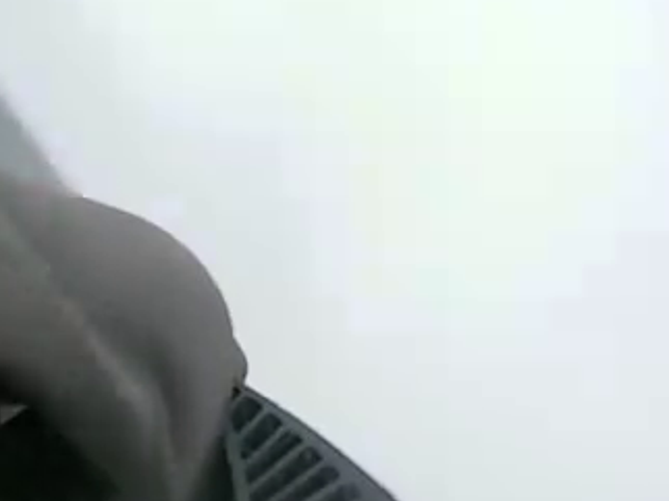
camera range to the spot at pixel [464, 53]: 48 cm
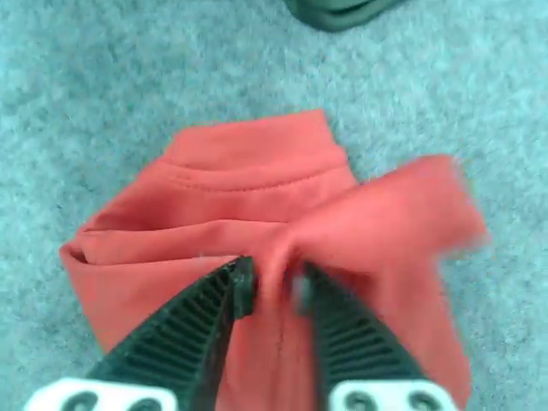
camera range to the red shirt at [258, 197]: 16 cm
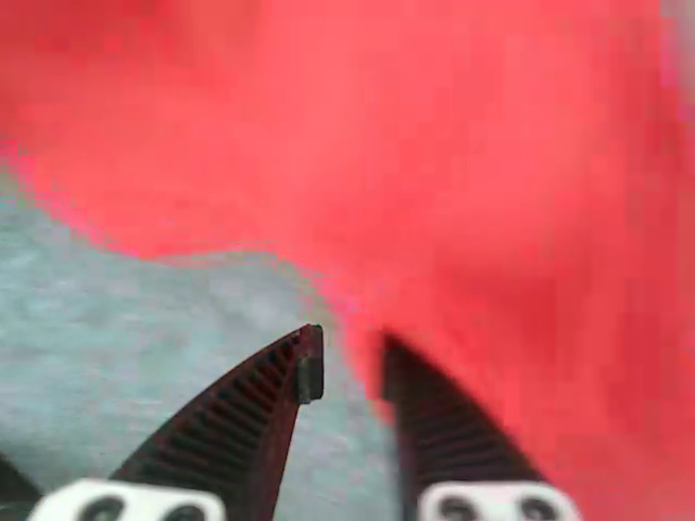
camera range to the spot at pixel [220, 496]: 8 cm
